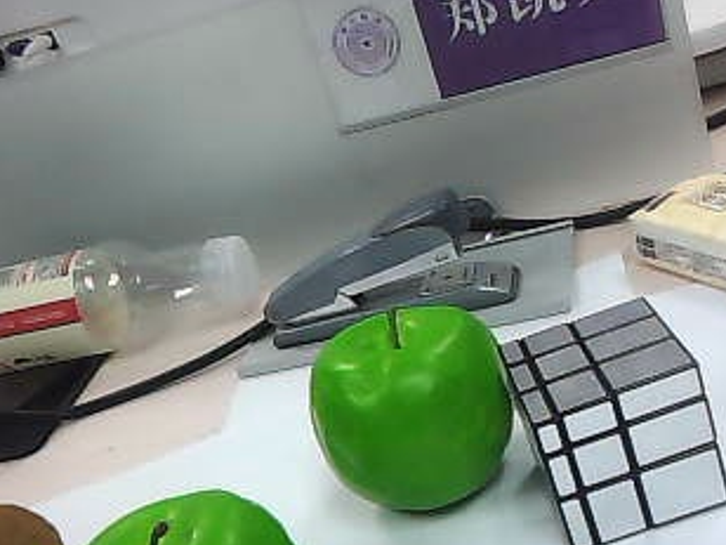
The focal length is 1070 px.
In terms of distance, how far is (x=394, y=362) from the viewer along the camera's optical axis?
389 mm

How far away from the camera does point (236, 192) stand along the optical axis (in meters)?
0.645

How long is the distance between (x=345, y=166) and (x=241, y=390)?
14.7cm

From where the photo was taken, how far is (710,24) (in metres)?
0.657

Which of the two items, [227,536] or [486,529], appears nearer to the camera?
[227,536]

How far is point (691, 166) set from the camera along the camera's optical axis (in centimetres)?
58.8

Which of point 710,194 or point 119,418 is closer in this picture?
point 710,194

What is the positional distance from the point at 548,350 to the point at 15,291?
0.375 metres

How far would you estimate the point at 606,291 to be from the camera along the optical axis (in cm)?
52.4

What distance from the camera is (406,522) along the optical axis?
0.416 meters

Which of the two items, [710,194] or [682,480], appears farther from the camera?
[710,194]

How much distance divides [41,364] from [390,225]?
25.0 centimetres

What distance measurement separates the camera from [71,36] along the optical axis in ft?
2.545

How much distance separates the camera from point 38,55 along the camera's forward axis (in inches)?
31.22

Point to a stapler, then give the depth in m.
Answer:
[394, 272], 0.555 m

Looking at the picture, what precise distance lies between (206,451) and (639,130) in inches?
11.23

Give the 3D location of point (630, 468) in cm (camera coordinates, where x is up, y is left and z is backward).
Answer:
(-6.6, -9.0, -35.4)

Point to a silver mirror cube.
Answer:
(618,423)

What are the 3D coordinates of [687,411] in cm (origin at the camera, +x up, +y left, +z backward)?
(-4.6, -10.6, -34.7)
